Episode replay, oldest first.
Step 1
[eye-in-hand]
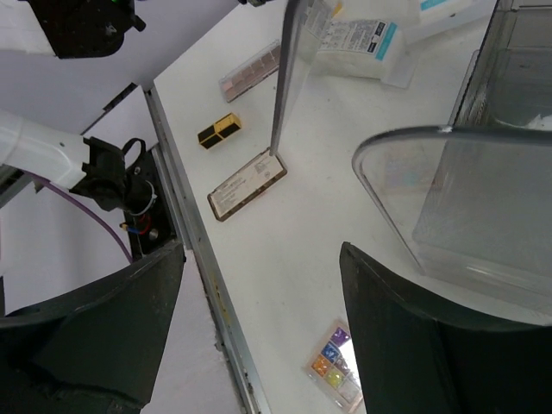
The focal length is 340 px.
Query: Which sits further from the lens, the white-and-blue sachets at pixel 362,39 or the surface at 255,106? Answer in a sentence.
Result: The surface at 255,106 is farther.
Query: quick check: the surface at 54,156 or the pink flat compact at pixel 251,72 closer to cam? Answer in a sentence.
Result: It looks like the surface at 54,156 is nearer.
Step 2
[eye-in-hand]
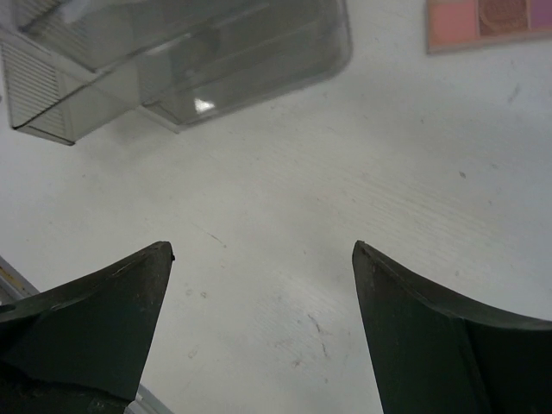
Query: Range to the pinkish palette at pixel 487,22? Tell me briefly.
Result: 25.1 cm from the camera.
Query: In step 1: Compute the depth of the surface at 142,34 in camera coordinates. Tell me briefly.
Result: Estimated at 67.7 cm.
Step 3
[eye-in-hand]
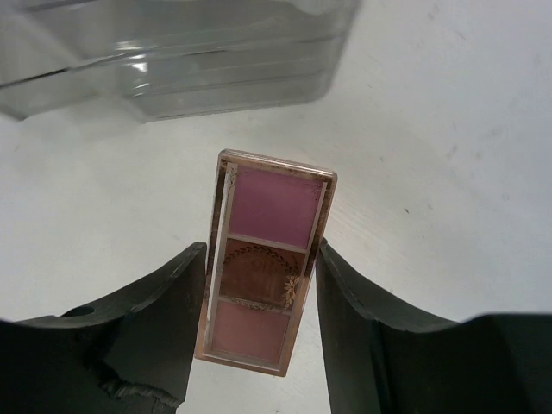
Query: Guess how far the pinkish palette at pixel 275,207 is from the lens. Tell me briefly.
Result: 13.6 cm, roughly.
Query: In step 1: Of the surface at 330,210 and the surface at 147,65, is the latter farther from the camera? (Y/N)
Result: Y
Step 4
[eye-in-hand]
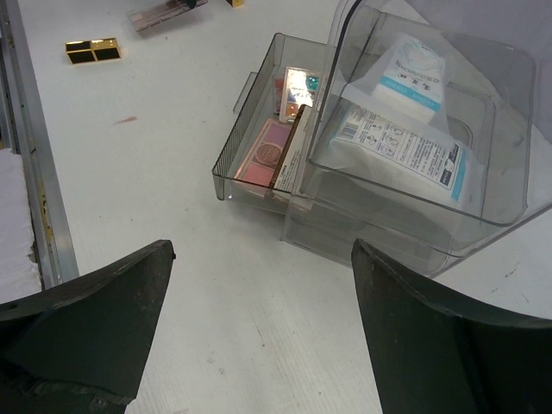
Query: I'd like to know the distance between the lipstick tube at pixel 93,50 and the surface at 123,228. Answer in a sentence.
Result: The distance is about 30.6 cm.
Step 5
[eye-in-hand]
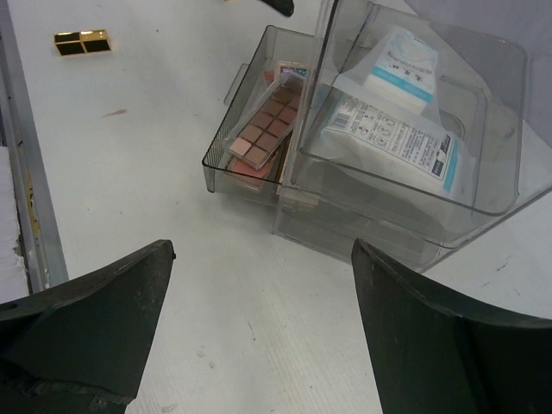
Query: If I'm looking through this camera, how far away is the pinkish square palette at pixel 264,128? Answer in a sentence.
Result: The pinkish square palette at pixel 264,128 sits about 37.9 cm away.
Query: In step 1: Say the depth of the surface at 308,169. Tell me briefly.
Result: 47.8 cm, roughly.
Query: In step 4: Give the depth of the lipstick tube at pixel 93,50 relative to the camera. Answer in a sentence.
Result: That's 51.1 cm.
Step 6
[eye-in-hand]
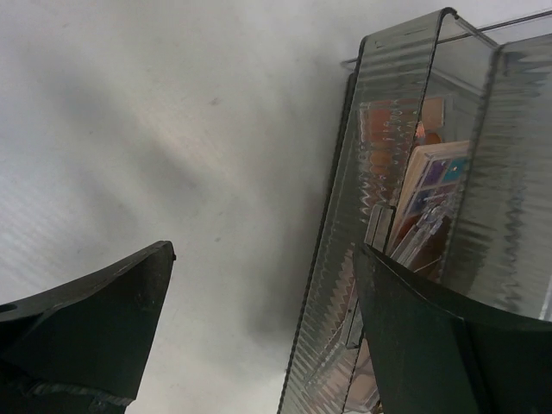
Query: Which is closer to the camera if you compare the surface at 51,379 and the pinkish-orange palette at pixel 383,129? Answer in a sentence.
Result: It's the surface at 51,379.
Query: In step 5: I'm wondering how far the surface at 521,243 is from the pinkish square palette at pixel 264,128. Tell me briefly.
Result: About 36.6 cm, straight-line.
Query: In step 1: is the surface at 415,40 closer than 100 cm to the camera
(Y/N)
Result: Y
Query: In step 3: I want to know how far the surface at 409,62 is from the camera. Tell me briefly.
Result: About 31.2 cm.
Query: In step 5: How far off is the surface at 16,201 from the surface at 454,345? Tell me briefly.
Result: Best guess: 47.9 cm.
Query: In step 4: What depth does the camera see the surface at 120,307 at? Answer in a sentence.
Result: The surface at 120,307 sits about 10.0 cm away.
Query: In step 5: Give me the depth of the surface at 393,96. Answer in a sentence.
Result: Its depth is about 30.7 cm.
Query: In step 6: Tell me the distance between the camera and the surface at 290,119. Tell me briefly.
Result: Looks like 23.2 cm.
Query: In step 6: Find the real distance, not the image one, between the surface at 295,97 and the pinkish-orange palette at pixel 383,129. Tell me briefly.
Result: Close to 8.9 cm.
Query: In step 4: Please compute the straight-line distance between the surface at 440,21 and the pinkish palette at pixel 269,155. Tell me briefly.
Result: approx 50.1 cm
